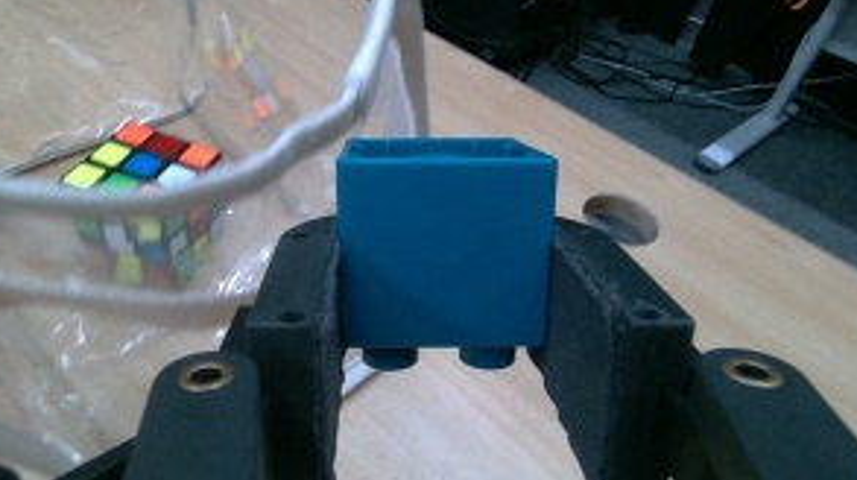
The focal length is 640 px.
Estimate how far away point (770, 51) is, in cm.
190.8
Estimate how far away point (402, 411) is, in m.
0.296
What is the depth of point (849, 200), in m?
1.601
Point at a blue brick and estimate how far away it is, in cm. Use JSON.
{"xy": [443, 200], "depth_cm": 8.8}
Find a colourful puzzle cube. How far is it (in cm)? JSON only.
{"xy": [141, 159], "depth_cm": 31.5}
